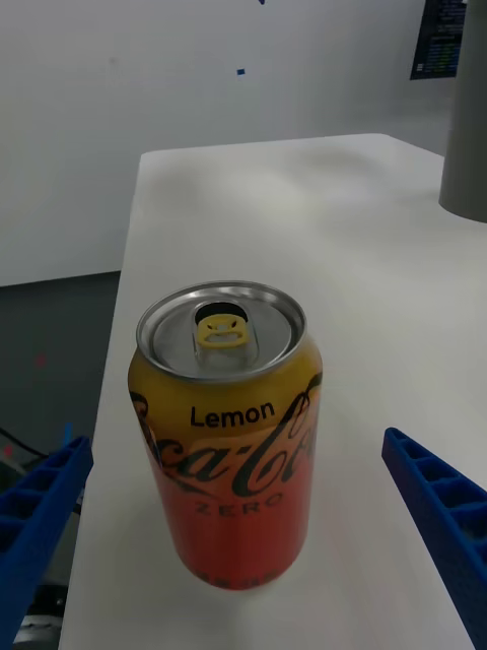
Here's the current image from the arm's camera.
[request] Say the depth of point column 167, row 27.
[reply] about 161 centimeters
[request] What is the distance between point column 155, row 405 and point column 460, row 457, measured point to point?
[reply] about 19 centimeters
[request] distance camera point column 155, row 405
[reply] about 11 centimeters
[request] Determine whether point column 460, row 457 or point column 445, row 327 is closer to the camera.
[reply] point column 460, row 457
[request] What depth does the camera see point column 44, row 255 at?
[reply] about 205 centimeters
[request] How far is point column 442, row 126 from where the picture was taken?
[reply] about 209 centimeters
